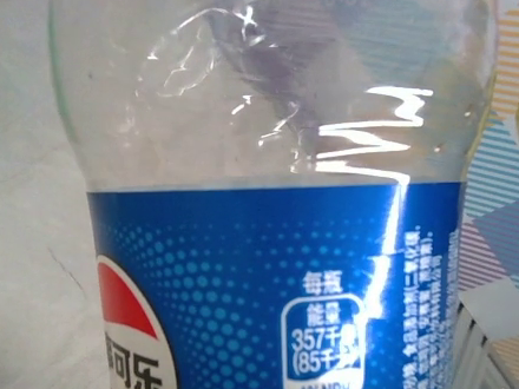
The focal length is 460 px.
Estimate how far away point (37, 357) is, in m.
0.29
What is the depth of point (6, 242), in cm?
29.6
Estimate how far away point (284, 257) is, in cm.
5.4
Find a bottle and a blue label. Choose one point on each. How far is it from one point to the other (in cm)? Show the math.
Bottle: at (278, 224), depth: about 5.3 cm
Blue label: at (278, 318), depth: about 5.5 cm
Difference in the image plane: about 1.1 cm
Depth difference = 5.5 - 5.3 = 0.2 cm
Distance = sqrt(difference in the image plane^2 + depth difference^2) = sqrt(1.1^2 + 0.2^2) = 1.1 cm
